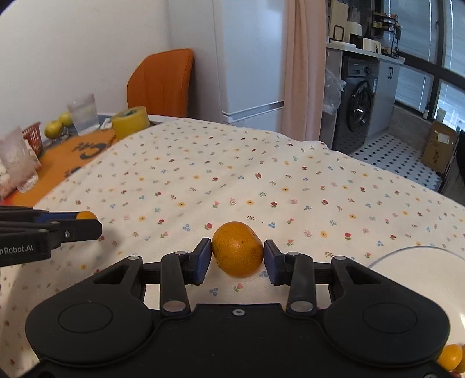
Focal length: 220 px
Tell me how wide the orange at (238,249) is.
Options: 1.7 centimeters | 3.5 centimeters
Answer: 3.5 centimeters
